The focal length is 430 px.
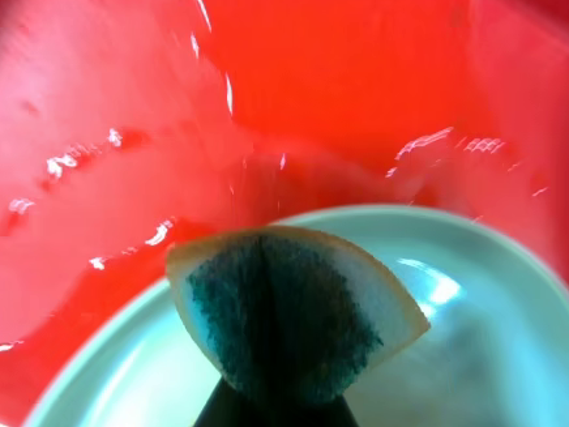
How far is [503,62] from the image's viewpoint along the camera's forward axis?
14.4 cm

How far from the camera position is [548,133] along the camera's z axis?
0.15 m

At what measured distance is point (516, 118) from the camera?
146mm

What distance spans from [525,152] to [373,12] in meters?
0.07

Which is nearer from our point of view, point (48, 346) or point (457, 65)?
point (48, 346)

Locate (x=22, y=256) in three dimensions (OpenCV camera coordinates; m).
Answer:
(-0.072, 0.012, 0.115)

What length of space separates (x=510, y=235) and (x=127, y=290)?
0.423 ft

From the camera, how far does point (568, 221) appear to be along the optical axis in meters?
0.15

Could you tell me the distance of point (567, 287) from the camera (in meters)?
0.15

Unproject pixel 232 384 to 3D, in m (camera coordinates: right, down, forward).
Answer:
(-0.009, 0.029, 0.070)

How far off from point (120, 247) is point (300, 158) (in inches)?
2.34

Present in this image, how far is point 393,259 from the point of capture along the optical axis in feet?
0.42

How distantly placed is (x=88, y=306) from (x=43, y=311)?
0.47 inches

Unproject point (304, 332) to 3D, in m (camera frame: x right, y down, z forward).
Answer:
(0.003, 0.019, 0.066)

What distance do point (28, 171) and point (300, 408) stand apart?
0.319 ft

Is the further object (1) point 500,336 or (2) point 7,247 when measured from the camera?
(1) point 500,336

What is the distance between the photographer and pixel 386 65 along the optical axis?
13.5cm

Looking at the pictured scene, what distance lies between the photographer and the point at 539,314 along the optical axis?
0.15m

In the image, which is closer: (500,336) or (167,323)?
(167,323)

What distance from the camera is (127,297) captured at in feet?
0.40

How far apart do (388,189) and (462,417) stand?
0.08 m
